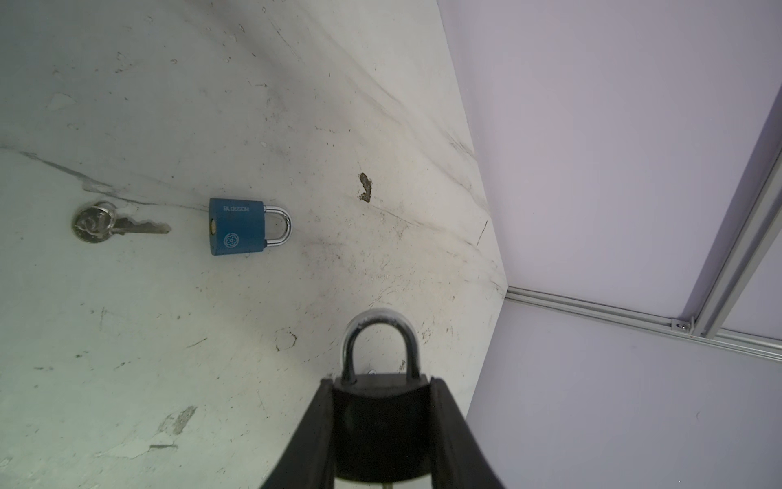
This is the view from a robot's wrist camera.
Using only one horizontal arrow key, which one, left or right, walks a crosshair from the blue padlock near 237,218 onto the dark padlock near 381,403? right
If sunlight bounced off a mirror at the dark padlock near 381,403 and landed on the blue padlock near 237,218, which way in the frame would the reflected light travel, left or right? left
